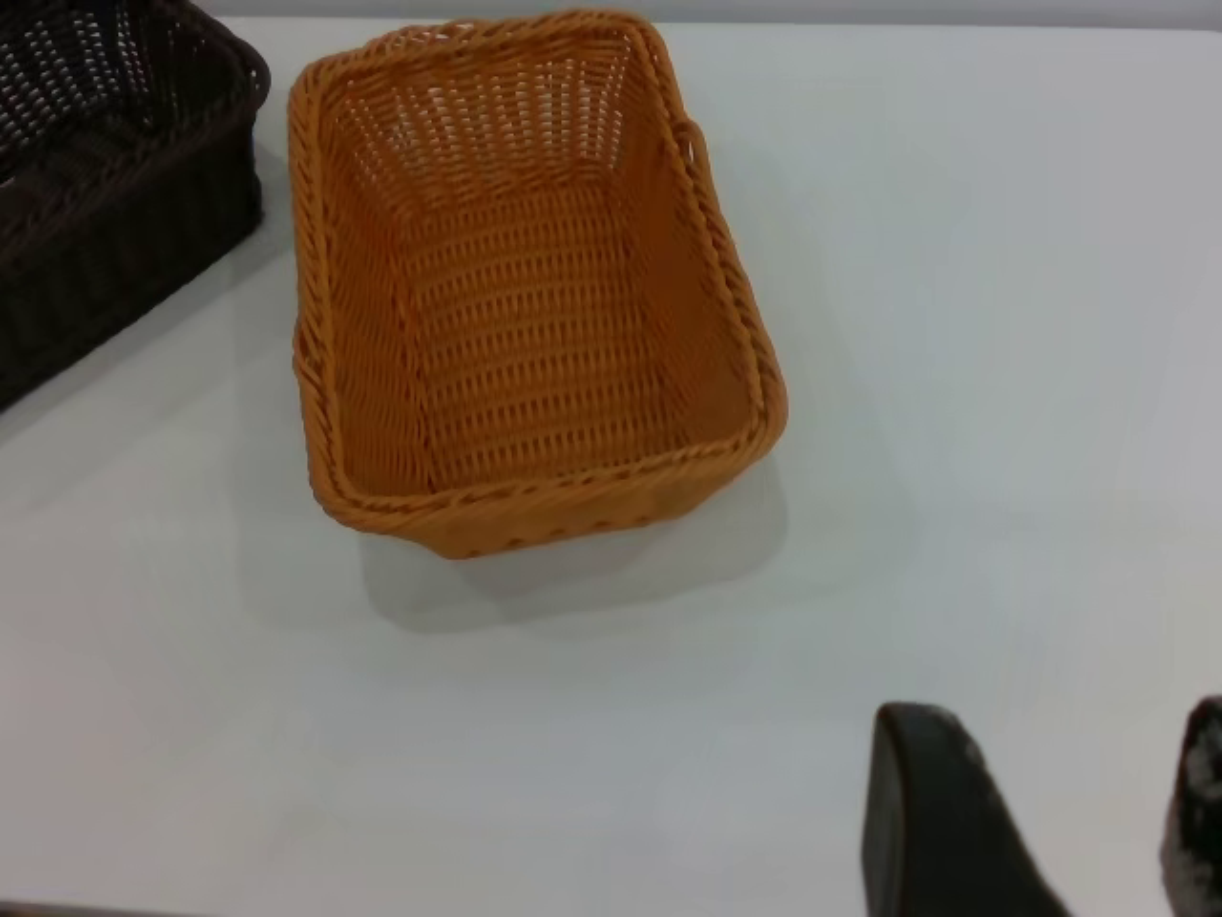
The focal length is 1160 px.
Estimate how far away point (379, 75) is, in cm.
61.9
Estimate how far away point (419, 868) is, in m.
0.470
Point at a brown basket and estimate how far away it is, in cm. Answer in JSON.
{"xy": [526, 287], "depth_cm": 62.8}
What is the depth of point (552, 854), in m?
0.470
